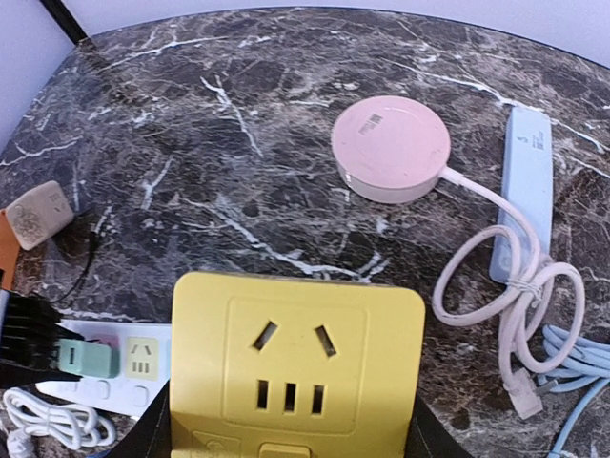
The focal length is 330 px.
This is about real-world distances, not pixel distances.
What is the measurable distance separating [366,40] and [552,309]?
357 millimetres

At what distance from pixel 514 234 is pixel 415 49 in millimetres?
259

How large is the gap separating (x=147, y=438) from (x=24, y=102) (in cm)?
76.1

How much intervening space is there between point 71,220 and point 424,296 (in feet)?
1.257

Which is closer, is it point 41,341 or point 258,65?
point 41,341

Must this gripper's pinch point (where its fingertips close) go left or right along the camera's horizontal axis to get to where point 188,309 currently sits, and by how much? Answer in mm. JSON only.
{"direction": "left", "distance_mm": 29}

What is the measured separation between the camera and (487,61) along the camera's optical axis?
0.313 meters

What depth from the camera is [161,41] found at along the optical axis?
448 mm

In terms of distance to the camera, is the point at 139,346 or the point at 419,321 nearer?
the point at 419,321

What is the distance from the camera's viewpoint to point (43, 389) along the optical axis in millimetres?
232

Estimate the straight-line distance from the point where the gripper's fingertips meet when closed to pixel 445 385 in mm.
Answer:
169

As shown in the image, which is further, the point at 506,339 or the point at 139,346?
the point at 139,346

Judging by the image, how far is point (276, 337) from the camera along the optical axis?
7.9 cm

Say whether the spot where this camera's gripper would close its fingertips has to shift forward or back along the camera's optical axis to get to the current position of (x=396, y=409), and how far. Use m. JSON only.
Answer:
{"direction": "back", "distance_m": 0.019}

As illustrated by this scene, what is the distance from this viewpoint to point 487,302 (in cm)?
22.2

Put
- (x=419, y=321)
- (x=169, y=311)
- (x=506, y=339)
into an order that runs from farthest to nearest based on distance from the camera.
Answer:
(x=169, y=311) → (x=506, y=339) → (x=419, y=321)

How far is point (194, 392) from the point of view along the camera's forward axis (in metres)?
0.078

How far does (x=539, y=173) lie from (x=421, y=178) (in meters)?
0.112

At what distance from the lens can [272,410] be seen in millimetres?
76

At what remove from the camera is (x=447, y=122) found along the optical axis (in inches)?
11.39

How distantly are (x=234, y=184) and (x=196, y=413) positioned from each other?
0.248 meters

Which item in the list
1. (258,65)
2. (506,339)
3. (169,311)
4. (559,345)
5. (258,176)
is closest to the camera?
(506,339)

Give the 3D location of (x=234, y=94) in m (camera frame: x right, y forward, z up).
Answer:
(-0.071, 0.354, 0.156)

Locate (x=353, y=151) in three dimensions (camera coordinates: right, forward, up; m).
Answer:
(0.047, 0.260, 0.064)

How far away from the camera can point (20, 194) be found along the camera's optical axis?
1.267 ft

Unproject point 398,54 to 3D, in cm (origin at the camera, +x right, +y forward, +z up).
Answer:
(12.2, 33.7, 20.7)

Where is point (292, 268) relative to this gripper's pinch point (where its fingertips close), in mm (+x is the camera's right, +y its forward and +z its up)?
(-4, 169, 21)
